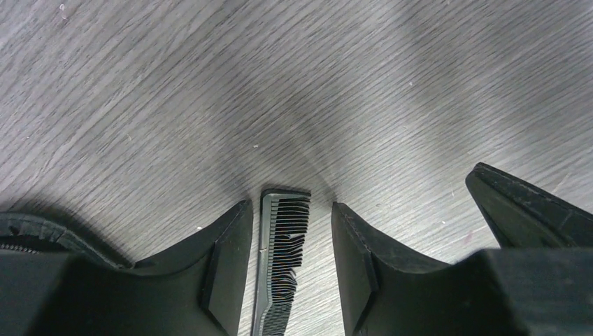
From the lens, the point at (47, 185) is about 13.6 centimetres away.
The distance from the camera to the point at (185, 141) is 13.0 centimetres.
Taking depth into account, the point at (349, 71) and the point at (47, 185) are 14.4 centimetres apart.
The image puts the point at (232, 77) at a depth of 11.7 centimetres.
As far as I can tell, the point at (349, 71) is 11.9 centimetres from the camera.
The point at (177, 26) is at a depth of 10.6 centimetres.
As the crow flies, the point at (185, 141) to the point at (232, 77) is 3.5 centimetres.
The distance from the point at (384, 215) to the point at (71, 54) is 15.4 centimetres.
